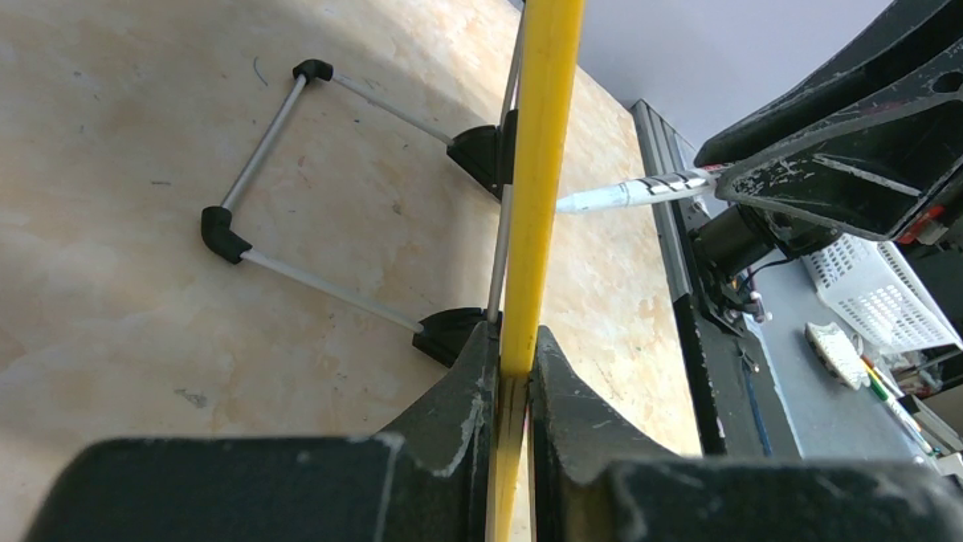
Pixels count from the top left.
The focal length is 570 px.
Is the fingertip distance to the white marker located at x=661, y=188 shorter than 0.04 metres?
No
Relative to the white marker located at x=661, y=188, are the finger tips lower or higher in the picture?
Lower
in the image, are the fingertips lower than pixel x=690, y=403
No
